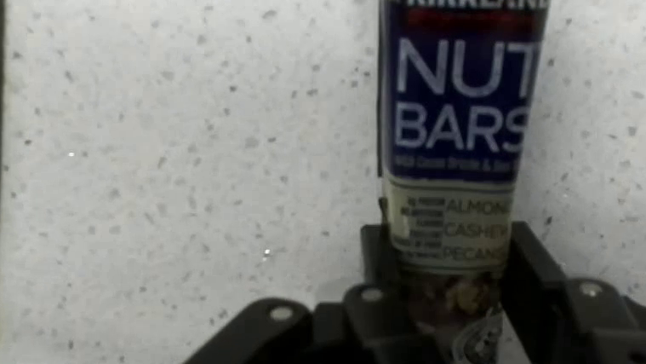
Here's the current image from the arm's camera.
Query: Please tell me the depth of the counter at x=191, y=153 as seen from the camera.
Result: 184 mm
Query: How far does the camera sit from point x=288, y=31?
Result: 174 mm
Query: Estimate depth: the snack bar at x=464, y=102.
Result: 139 mm
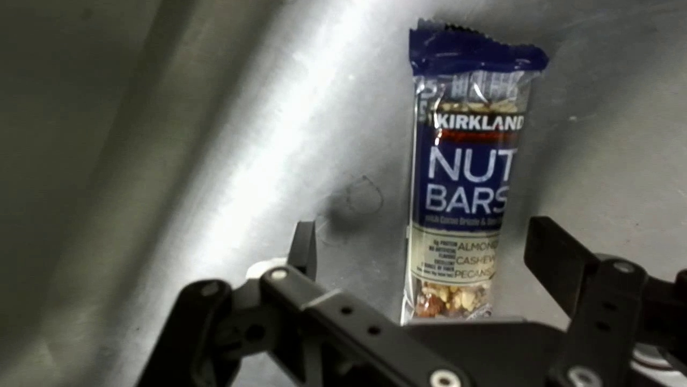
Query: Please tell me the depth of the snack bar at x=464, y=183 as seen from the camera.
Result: 146 mm
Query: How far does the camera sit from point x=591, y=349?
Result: 78 mm
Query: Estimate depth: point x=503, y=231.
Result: 168 mm
